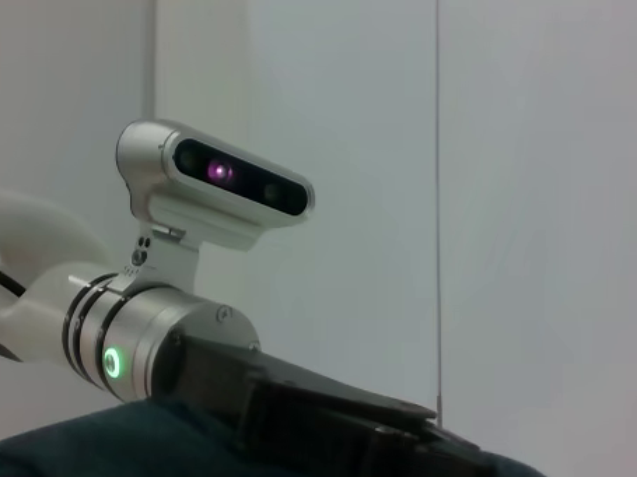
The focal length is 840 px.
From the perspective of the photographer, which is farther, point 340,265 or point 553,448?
point 340,265

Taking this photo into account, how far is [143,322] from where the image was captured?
34.0cm

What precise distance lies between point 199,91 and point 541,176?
61.3cm

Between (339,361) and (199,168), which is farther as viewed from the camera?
(339,361)

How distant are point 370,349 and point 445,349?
105 mm

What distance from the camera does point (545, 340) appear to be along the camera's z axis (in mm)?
623

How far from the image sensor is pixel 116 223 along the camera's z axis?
1.272 m

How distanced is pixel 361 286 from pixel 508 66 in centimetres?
25.9

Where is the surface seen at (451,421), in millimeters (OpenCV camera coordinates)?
(110, 153, 710)

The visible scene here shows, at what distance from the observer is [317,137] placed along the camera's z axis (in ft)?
2.891

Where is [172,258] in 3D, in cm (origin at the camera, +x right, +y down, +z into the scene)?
(-6.6, 0.9, 38.2)

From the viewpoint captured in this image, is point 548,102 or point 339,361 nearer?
point 548,102

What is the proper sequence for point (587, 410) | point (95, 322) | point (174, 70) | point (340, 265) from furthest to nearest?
point (174, 70) → point (340, 265) → point (587, 410) → point (95, 322)

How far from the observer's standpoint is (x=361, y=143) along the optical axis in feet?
2.678

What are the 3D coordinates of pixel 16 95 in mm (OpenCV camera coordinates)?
(-435, -206, 1211)

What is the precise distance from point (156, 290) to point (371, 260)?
45.5 cm

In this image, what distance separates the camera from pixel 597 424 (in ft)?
1.921

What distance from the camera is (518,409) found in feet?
2.114

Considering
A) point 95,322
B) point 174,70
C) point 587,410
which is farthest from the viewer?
point 174,70

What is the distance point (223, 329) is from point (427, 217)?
16.29 inches

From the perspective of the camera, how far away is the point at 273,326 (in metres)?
0.954

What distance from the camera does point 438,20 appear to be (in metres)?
0.724

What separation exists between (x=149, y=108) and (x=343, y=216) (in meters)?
0.560
